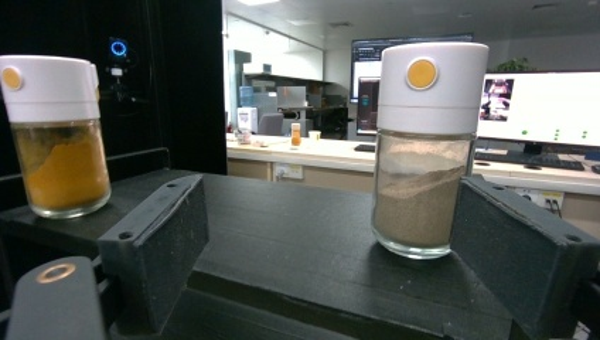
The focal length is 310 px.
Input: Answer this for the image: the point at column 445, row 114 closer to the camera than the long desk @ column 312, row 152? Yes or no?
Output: Yes
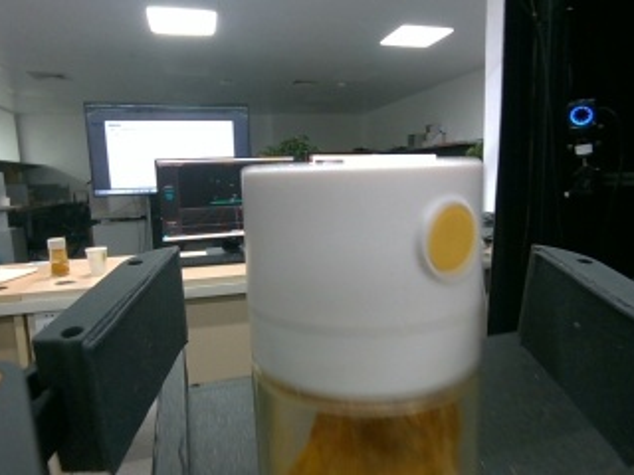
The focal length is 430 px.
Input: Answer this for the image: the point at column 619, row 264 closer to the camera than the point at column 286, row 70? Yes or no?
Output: Yes
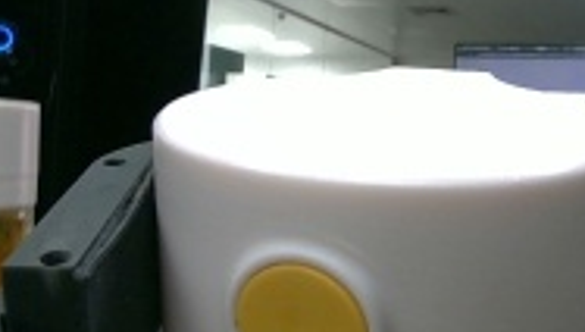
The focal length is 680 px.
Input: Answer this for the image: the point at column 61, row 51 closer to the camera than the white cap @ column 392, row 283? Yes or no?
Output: No
